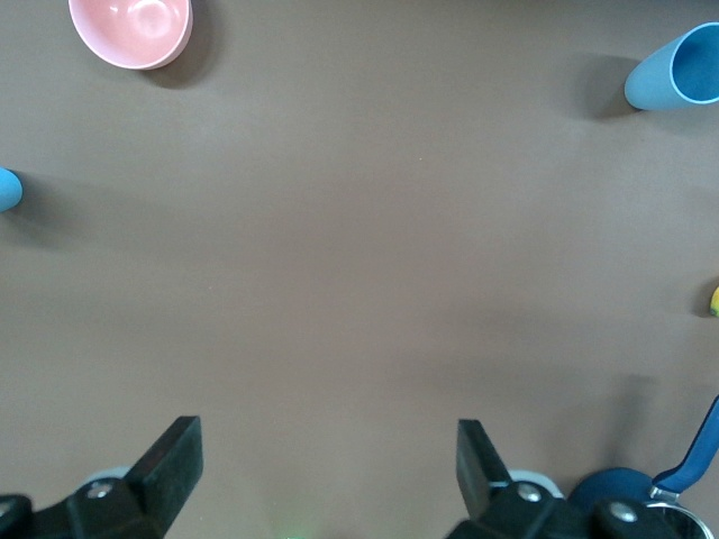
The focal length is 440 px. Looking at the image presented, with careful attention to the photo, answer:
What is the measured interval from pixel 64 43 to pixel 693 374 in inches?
37.97

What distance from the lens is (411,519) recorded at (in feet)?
2.227

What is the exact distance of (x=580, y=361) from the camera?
0.620 m

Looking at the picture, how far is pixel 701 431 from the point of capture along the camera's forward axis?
0.531 m

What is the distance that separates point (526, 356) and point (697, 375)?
25.0cm

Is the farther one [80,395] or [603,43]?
[80,395]

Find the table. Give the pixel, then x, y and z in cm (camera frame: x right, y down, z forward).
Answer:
(326,460), at (-5.5, 28.9, 66.0)

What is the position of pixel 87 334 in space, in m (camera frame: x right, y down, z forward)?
(-0.399, 0.091, 0.624)

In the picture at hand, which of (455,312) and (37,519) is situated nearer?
(37,519)

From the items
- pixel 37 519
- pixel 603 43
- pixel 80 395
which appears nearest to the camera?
pixel 37 519

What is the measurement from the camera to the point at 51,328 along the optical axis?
2.046 feet

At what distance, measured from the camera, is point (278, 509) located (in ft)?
2.228

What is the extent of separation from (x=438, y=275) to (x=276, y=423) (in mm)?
326

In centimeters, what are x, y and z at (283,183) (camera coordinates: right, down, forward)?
(-10.4, -11.6, 57.6)

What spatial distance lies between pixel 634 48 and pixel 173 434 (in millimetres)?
654

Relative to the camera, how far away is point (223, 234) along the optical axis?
0.591 metres

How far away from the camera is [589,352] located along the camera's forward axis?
61.7 cm

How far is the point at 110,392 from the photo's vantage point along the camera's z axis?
0.643 metres
